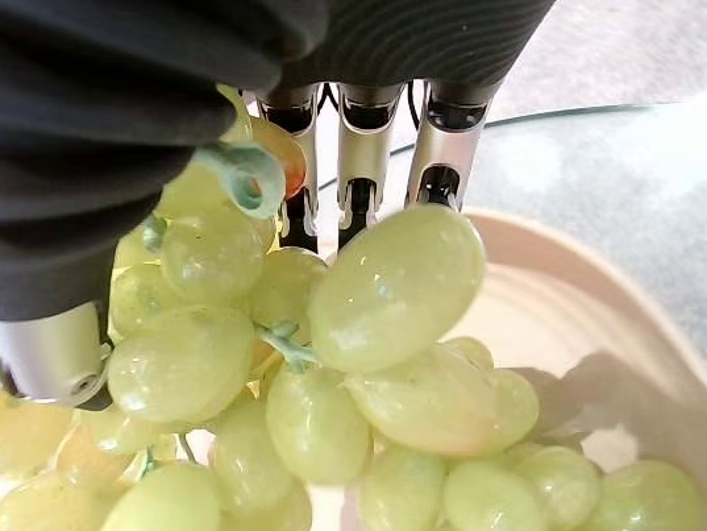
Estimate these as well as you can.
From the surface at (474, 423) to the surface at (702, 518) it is 9.9 cm.
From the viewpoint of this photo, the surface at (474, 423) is 9.4 cm away.
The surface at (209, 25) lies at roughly 5.1 cm from the camera.
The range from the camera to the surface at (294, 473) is 8.9 cm.
